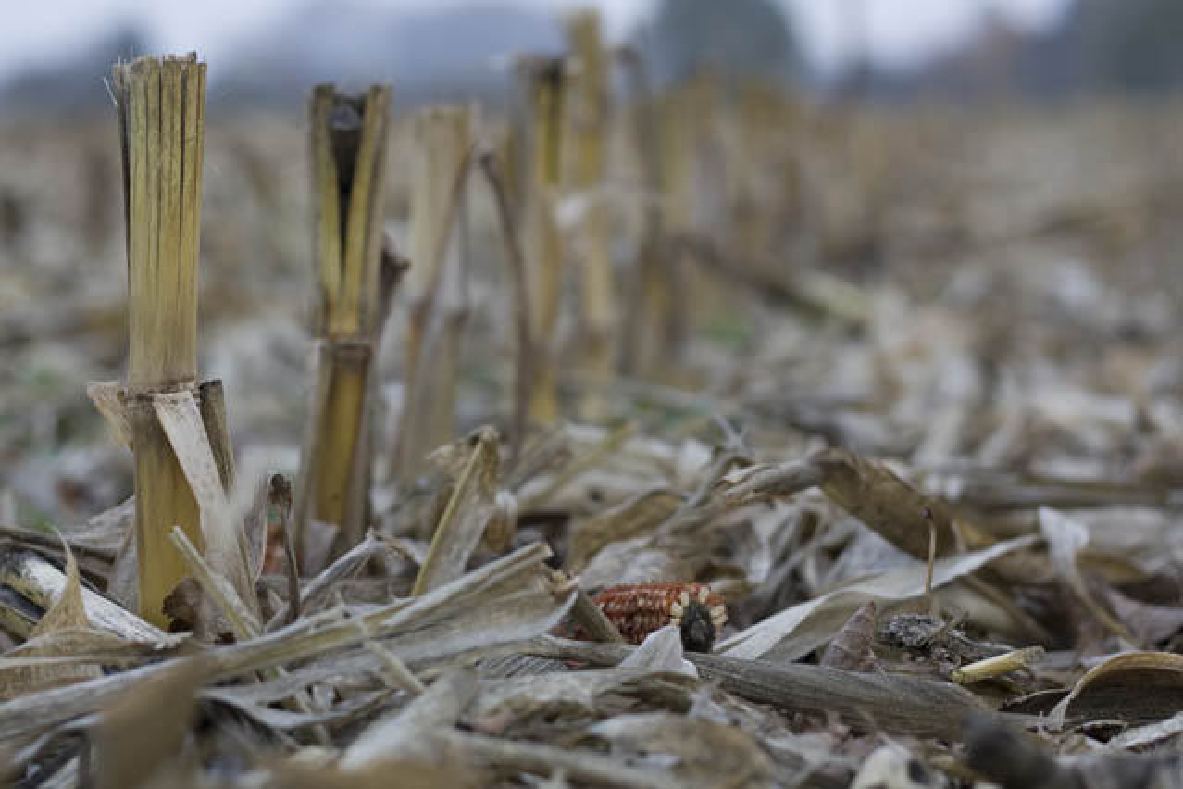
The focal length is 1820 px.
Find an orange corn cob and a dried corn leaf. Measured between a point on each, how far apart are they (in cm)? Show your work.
Orange corn cob: at (665, 610), depth ≈ 64.6 cm
Dried corn leaf: at (846, 602), depth ≈ 69.9 cm
Gap across the image ≈ 7.2 cm
Depth gap = 69.9 - 64.6 = 5.3 cm
Distance = sqrt(gap across the image^2 + depth gap^2) = sqrt(7.2^2 + 5.3^2) = 8.9 cm
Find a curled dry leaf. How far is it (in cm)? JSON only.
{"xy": [463, 508], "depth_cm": 67.7}
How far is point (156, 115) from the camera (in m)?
0.59
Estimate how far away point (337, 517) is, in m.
0.73
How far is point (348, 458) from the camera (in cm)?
73.0
